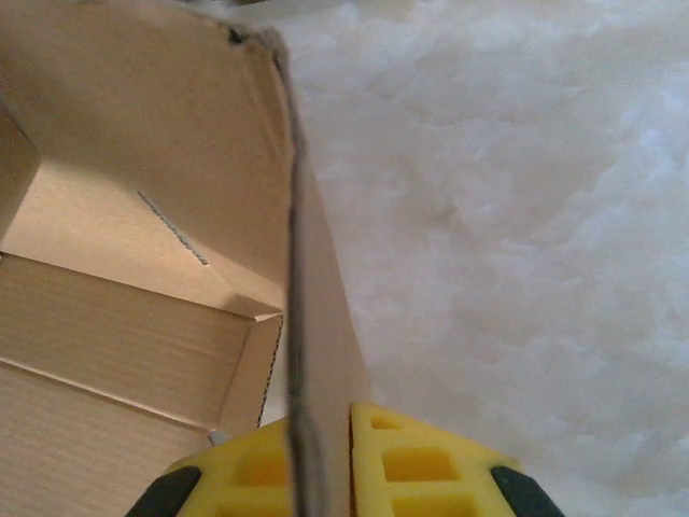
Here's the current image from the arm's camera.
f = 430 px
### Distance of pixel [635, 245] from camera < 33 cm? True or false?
True.

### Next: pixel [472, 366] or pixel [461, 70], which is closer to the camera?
pixel [472, 366]

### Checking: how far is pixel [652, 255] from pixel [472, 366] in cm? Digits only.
7.8

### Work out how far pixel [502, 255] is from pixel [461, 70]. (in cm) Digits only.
9.7

